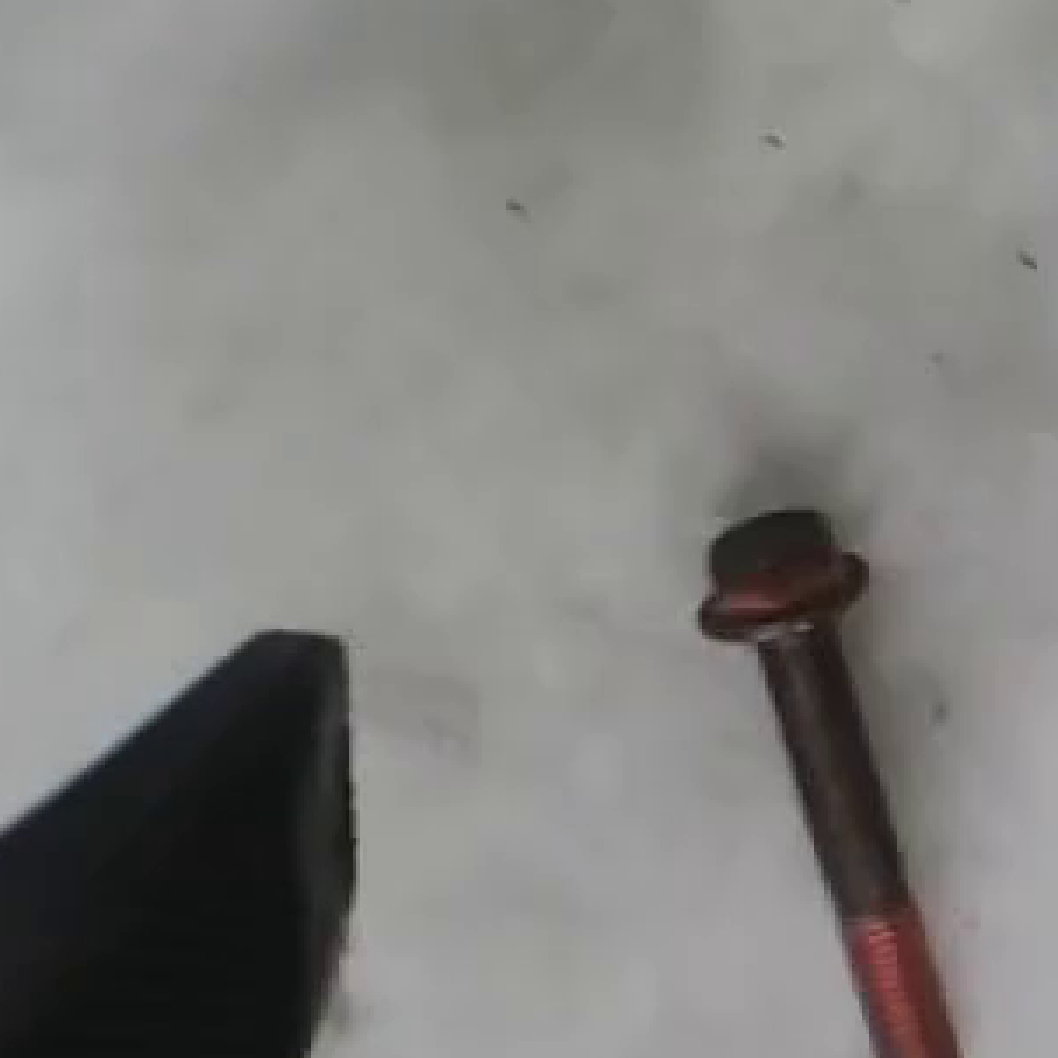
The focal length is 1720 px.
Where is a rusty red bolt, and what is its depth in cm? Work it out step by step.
Location: (783, 584)
Opposite edges: (767, 513), (862, 1007)
Size in pixels = sqrt((862 - 767)^2 + (1007 - 513)^2) = 503 px
Physical size: about 6.1 cm
Depth = focal length * physical size / size in pixels = 1720 * 6.1 / 503 = 20.9 cm
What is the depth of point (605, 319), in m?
0.202
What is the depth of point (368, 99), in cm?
19.7
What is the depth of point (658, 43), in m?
0.202
